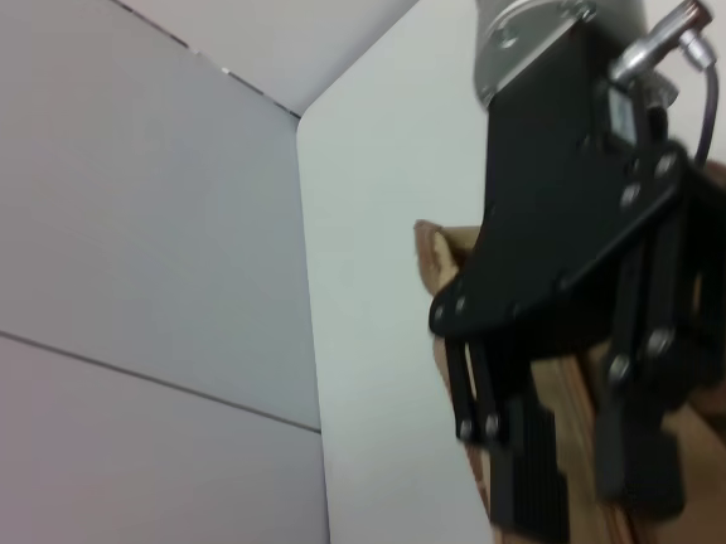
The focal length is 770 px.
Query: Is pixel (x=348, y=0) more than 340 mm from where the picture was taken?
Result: Yes
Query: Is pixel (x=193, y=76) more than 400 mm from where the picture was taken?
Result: Yes
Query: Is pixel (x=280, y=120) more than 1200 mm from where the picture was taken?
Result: No
